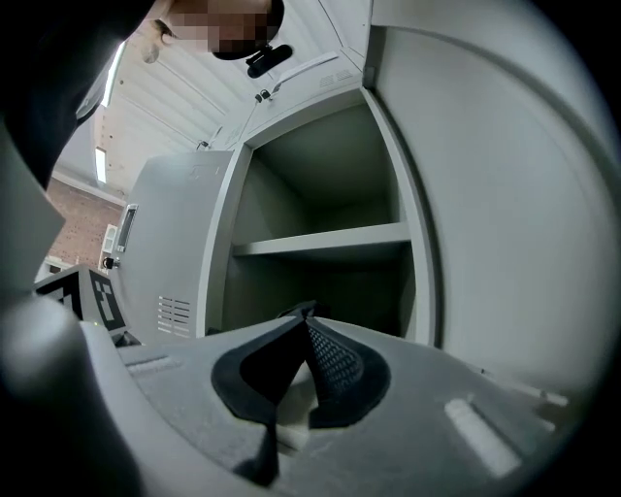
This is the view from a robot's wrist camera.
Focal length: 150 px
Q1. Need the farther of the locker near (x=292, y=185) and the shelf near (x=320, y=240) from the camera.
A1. The locker.

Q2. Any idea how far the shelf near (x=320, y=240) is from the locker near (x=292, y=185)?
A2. 30.9 cm.

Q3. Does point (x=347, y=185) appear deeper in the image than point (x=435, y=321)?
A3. Yes.

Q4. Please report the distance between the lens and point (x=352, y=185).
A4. 42.1 cm.

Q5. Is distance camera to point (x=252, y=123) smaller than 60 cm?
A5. Yes.

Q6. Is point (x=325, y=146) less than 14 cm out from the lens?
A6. No.

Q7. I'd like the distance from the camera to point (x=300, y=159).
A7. 32.0 cm.

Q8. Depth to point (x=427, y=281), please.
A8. 7.3 cm.

